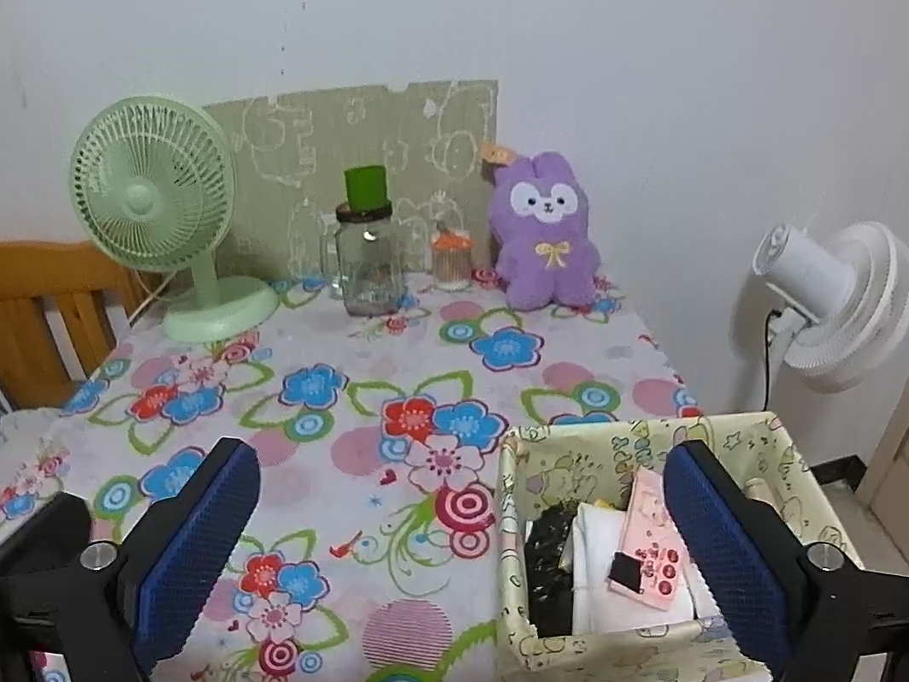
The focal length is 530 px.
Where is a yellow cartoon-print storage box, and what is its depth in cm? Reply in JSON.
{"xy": [557, 463], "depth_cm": 33.0}
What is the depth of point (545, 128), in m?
0.725
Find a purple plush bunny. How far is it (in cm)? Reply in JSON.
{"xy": [538, 212], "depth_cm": 67.3}
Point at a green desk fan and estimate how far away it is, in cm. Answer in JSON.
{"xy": [153, 169], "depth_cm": 48.8}
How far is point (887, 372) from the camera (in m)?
0.987
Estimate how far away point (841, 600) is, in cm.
5.4
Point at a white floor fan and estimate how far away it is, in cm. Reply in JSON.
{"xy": [851, 289], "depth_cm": 63.8}
